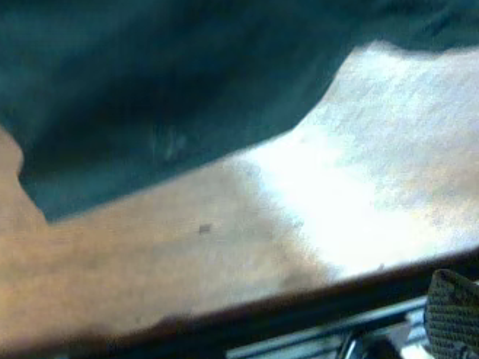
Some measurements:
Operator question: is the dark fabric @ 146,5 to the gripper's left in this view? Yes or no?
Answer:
Yes
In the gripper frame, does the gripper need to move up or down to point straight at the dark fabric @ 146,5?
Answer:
Up
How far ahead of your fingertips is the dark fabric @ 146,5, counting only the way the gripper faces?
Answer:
8.7 centimetres
